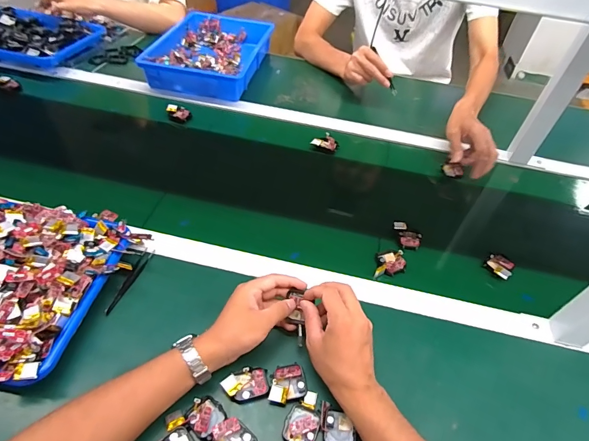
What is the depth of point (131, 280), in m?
0.522
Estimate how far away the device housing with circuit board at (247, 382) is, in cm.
43.8
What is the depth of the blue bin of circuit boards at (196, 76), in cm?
90.5
